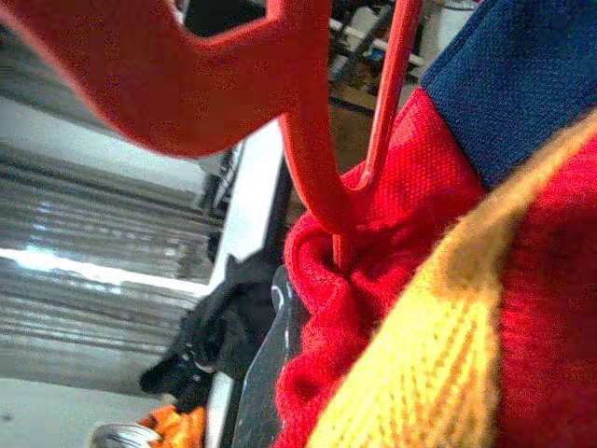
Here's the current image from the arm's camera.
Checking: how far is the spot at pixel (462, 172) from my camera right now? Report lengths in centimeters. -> That's 8.8 cm.
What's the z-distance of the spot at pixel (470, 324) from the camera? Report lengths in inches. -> Maybe 2.0 in.
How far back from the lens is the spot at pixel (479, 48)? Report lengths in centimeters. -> I'd estimate 8.5 cm.
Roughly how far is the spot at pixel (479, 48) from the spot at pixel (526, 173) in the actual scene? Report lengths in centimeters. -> About 4.0 cm, straight-line.
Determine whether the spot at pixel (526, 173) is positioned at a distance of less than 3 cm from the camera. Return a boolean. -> False
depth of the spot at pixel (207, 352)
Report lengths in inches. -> Estimated at 24.1 in.
